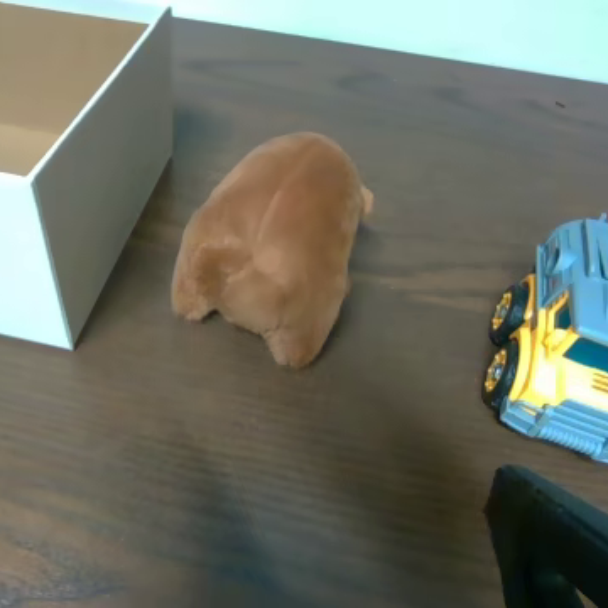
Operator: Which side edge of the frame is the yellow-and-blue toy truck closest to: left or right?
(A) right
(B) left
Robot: (A)
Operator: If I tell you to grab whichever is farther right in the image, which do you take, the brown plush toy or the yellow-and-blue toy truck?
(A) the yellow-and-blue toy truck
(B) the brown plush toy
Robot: (A)
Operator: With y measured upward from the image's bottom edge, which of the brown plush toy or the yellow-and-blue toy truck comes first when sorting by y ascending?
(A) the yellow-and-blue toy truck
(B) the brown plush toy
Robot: (A)
